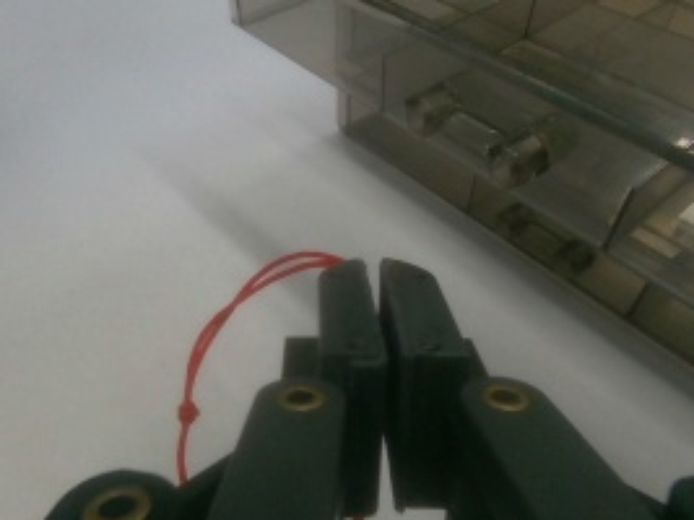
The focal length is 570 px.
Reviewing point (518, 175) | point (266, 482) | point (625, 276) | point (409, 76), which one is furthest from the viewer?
point (625, 276)

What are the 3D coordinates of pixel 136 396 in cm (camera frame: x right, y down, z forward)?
(-6.8, 4.4, 17.8)

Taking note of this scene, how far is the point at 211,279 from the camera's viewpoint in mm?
212

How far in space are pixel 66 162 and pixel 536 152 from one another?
0.222m

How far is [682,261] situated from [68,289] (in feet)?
0.638

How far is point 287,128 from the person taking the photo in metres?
0.281

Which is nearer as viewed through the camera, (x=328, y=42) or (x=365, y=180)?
(x=328, y=42)

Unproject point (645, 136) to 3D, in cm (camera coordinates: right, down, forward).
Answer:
(5.4, -2.2, 10.5)

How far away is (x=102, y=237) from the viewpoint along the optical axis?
226 mm

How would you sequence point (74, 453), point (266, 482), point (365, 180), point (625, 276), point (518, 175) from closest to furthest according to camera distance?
point (266, 482)
point (518, 175)
point (74, 453)
point (625, 276)
point (365, 180)

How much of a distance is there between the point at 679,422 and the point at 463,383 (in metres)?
0.138

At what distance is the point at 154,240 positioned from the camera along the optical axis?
0.740ft

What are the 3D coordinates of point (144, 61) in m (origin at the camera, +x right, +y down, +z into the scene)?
(-0.118, -0.116, 0.325)

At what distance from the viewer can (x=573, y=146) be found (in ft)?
0.387

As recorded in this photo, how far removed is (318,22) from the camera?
16.1 cm

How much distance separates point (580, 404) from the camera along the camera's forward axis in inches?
7.12

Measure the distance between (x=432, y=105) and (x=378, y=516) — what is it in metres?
0.110

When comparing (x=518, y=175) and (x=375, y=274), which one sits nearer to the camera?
(x=518, y=175)

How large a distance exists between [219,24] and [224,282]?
0.218 metres

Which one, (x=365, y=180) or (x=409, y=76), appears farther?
(x=365, y=180)

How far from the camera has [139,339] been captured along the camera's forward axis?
19.3 centimetres

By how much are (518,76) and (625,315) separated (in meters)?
0.117

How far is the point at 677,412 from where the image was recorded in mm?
180
